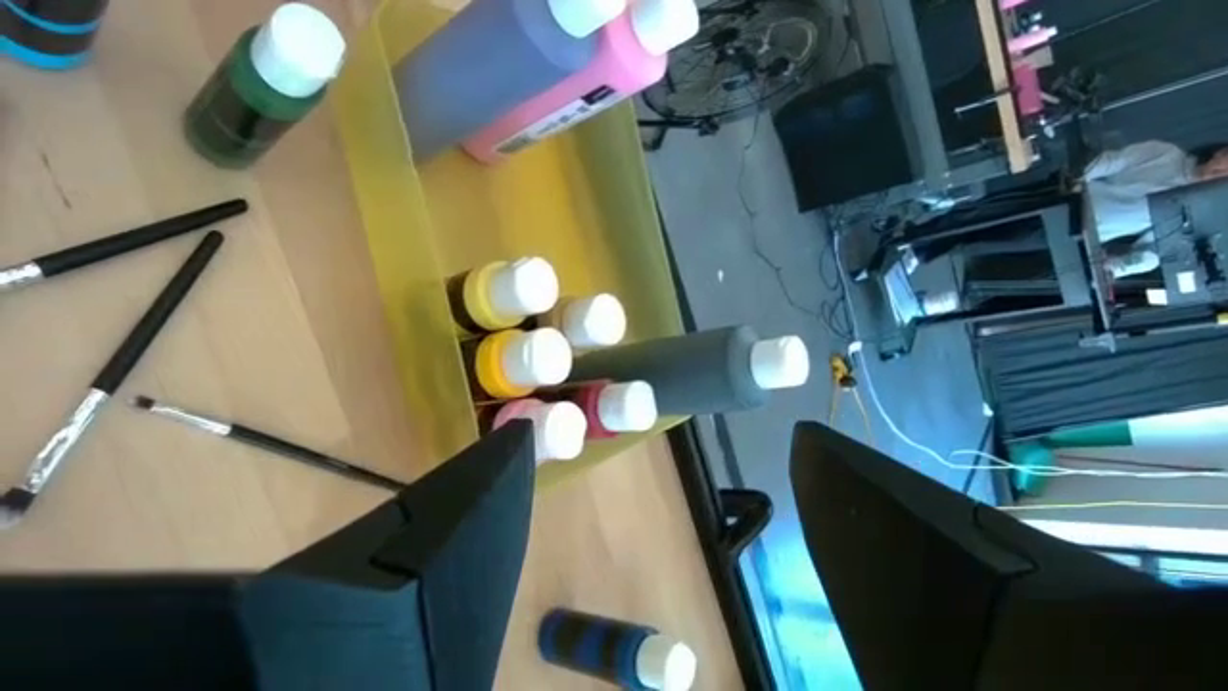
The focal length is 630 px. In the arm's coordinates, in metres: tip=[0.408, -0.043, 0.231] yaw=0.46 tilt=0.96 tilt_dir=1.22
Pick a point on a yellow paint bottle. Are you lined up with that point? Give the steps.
Yellow paint bottle: pixel (505, 290)
Going straight down, the gripper lands at: (235, 473)
Offset right in the picture ≈ 0.078 m
Offset up in the picture ≈ 0.084 m
Picture right, in the arm's axes = (cos(yaw), sin(yaw)) = (cos(0.46), sin(0.46)) = (0.896, 0.444)
Picture up, in the arm's axes = (-sin(yaw), cos(yaw)) = (-0.444, 0.896)
Move = offset right * picture right + offset up * picture up = 0.078 * (0.896, 0.444) + 0.084 * (-0.444, 0.896) = (0.033, 0.110) m
Target = tip + move = (0.408, -0.043) + (0.033, 0.110) = (0.441, 0.067) m
Distance to move = sqrt(0.033^2 + 0.110^2) = 0.115 m
Lined up (within 0.02 m)? 0.115 >= 0.02, so no
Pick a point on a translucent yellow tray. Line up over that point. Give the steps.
Translucent yellow tray: pixel (457, 214)
Going straight down, the gripper lands at: (235, 473)
Offset right in the picture ≈ 0.102 m
Offset up in the picture ≈ 0.160 m
Picture right, in the arm's axes = (cos(yaw), sin(yaw)) = (cos(0.46), sin(0.46)) = (0.896, 0.444)
Picture up, in the arm's axes = (-sin(yaw), cos(yaw)) = (-0.444, 0.896)
Move = offset right * picture right + offset up * picture up = 0.102 * (0.896, 0.444) + 0.160 * (-0.444, 0.896) = (0.020, 0.189) m
Target = tip + move = (0.408, -0.043) + (0.020, 0.189) = (0.428, 0.146) m
Distance to move = sqrt(0.020^2 + 0.189^2) = 0.190 m
Lined up before moving (within 0.02 m)? 0.190 >= 0.02, so no
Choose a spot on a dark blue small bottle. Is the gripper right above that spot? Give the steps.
Dark blue small bottle: pixel (616, 651)
Going straight down, the gripper lands at: (235, 473)
Offset right in the picture ≈ 0.189 m
Offset up in the picture ≈ -0.094 m
Picture right, in the arm's axes = (cos(yaw), sin(yaw)) = (cos(0.46), sin(0.46)) = (0.896, 0.444)
Picture up, in the arm's axes = (-sin(yaw), cos(yaw)) = (-0.444, 0.896)
Move = offset right * picture right + offset up * picture up = 0.189 * (0.896, 0.444) + (-0.094) * (-0.444, 0.896) = (0.211, 0.000) m
Target = tip + move = (0.408, -0.043) + (0.211, 0.000) = (0.619, -0.043) m
Distance to move = sqrt(0.211^2 + 0.000^2) = 0.211 m
Lined up (within 0.02 m)? 0.211 >= 0.02, so no
